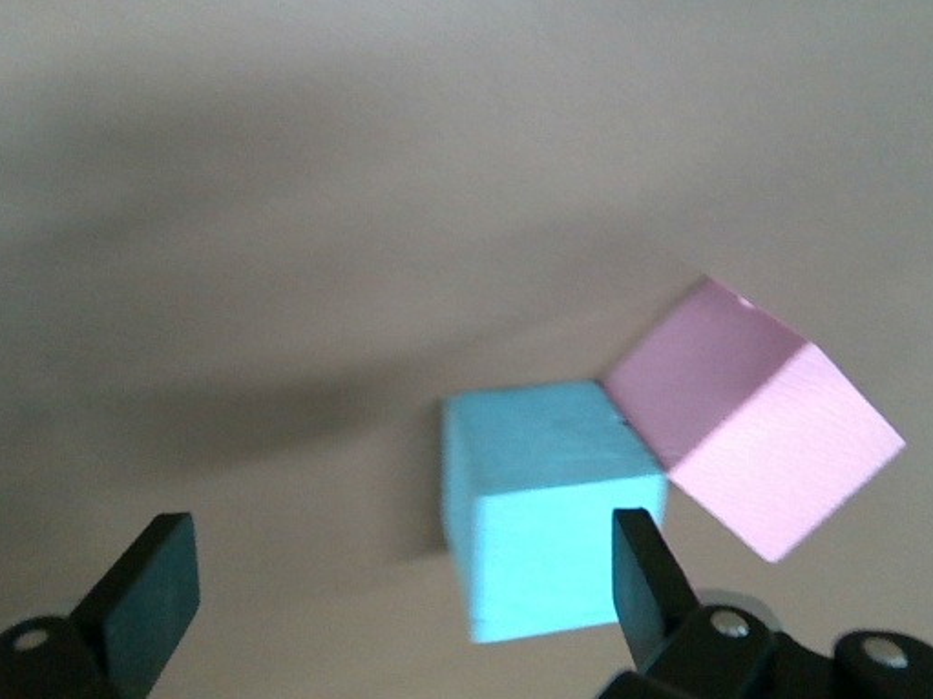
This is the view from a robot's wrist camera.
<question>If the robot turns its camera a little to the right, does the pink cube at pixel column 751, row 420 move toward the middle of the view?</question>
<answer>yes</answer>
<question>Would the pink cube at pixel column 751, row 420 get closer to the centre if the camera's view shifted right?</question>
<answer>yes</answer>
